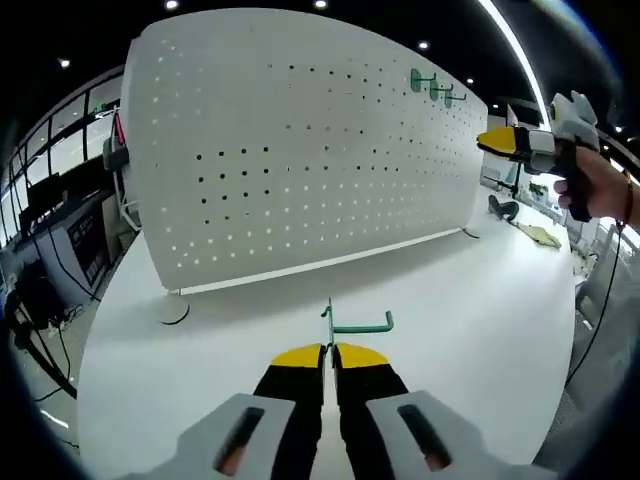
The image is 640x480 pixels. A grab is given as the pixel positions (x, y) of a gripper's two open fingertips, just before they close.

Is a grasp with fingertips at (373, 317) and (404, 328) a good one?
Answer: Yes

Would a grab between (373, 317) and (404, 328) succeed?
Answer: Yes

